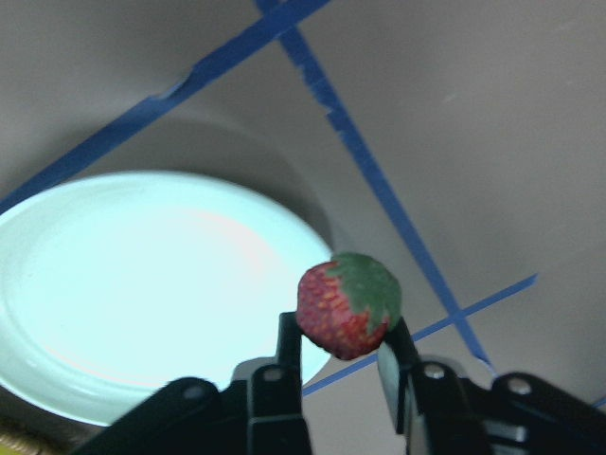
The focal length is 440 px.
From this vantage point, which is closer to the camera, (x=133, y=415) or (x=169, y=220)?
(x=133, y=415)

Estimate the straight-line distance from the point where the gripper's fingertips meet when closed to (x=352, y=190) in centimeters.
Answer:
9.4

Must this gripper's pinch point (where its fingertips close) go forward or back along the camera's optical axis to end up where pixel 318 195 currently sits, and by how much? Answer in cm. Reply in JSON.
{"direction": "forward", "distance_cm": 7.2}

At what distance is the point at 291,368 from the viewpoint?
11.5cm

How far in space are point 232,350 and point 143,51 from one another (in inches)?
7.25

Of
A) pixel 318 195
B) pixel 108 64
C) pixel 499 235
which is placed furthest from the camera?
pixel 499 235

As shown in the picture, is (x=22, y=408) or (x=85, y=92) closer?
(x=85, y=92)

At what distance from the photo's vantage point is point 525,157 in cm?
24.1

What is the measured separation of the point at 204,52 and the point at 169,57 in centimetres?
1.4

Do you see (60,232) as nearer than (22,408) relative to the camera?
Yes

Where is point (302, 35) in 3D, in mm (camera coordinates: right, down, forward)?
(-3, -78, 181)

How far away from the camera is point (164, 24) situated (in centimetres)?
17.0

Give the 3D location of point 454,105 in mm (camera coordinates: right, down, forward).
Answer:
(70, -58, 214)

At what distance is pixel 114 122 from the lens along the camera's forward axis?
18.8 cm

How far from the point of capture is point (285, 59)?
0.186 m

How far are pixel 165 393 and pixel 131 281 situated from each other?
0.147m

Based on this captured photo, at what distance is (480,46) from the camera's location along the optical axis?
198mm

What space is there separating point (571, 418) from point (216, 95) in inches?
6.57

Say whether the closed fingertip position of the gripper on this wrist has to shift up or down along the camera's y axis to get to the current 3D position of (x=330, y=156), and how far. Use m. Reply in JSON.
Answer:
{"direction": "up", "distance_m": 0.073}

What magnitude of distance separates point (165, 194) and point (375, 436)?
321mm

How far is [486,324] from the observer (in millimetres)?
329

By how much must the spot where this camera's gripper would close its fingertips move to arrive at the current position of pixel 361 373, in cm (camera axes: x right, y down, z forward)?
(2.7, 7.3, 17.9)

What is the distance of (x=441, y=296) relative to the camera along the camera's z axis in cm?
29.9

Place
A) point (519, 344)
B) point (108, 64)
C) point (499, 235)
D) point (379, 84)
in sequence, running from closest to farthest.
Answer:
point (108, 64), point (379, 84), point (499, 235), point (519, 344)

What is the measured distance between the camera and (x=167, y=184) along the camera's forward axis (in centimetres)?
19.1

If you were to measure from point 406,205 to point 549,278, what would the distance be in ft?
0.453

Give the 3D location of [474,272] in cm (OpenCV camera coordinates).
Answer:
(10.8, 3.0, 29.1)
